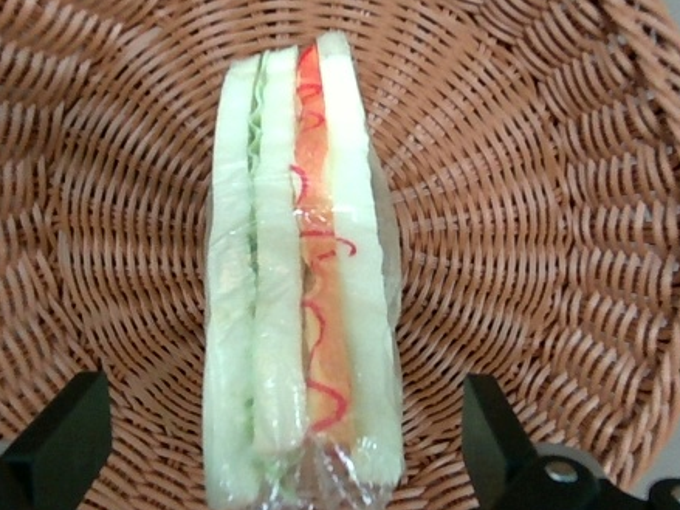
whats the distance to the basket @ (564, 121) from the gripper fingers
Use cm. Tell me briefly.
Roughly 14.9 cm.
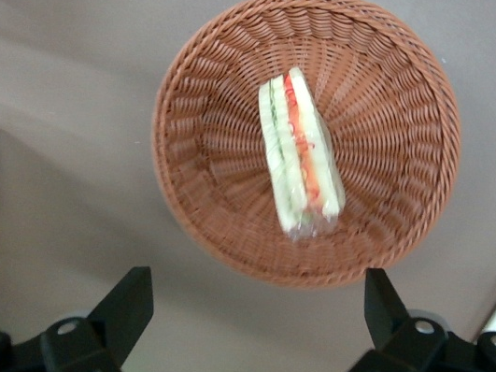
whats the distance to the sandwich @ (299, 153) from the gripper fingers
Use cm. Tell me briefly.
Roughly 14.6 cm.
